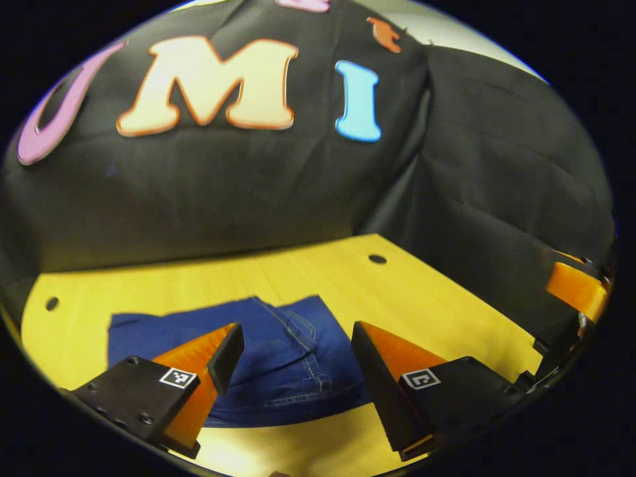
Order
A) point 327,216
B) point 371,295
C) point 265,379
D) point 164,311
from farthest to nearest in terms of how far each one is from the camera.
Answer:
point 327,216 → point 371,295 → point 164,311 → point 265,379

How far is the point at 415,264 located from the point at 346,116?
18.67 inches

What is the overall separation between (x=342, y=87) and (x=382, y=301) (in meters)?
0.563

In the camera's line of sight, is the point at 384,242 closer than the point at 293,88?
No

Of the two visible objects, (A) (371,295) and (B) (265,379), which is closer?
(B) (265,379)

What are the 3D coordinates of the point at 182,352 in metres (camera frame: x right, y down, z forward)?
(-0.074, 0.073, 0.084)

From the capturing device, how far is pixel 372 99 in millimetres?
456

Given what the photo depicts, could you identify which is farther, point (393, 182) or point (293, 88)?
point (393, 182)

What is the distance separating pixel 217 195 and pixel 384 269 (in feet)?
1.410

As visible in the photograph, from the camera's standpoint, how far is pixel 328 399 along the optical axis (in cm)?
16.8

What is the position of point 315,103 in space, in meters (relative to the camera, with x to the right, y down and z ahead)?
(0.002, -0.347, 0.388)

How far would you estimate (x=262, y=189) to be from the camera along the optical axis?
431mm

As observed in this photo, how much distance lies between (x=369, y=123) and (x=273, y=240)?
44.5cm

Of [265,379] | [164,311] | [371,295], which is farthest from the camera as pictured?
[371,295]

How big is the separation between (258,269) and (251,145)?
0.302 metres

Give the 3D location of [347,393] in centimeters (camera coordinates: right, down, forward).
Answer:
(3.8, 19.8, 17.7)

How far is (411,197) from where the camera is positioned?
0.821 m

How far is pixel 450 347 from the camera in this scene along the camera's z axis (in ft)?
0.877

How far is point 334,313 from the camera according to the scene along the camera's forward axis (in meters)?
0.348

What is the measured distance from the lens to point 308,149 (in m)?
0.439

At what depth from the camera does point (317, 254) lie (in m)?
0.549

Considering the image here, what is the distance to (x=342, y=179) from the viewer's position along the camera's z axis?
532 millimetres

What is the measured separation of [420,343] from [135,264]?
0.611 meters
